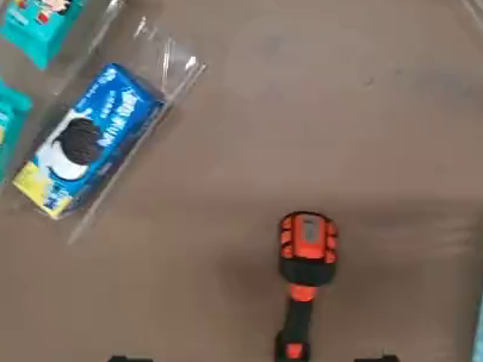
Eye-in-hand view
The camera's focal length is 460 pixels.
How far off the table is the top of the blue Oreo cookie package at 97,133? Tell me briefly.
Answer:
Its top is 3.4 inches up.
